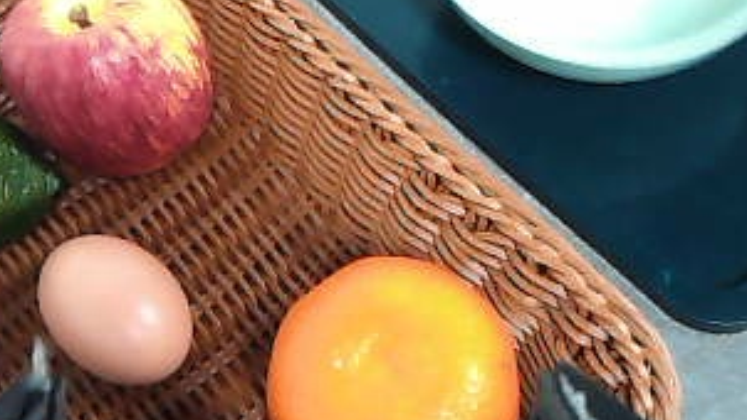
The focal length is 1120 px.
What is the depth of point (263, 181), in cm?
42.4
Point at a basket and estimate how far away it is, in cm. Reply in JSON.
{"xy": [320, 171], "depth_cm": 41.0}
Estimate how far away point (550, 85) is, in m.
0.435
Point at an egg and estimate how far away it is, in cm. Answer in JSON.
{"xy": [112, 302], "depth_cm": 36.5}
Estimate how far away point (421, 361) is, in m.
0.322
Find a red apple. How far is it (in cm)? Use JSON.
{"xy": [107, 72], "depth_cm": 37.3}
